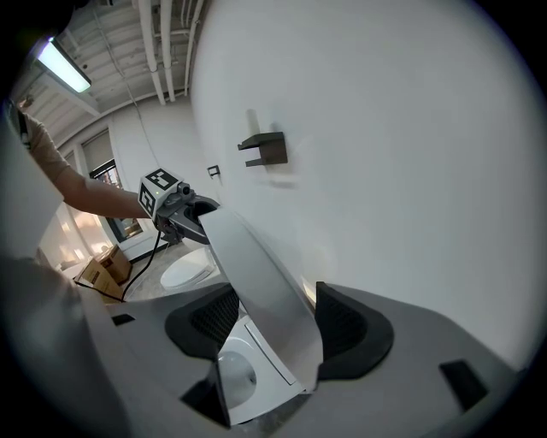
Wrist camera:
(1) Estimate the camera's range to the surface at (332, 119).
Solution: Looks like 8.7 inches.
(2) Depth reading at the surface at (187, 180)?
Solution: Its depth is about 80.3 inches.
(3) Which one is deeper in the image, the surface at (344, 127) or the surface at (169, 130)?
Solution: The surface at (169, 130) is further.
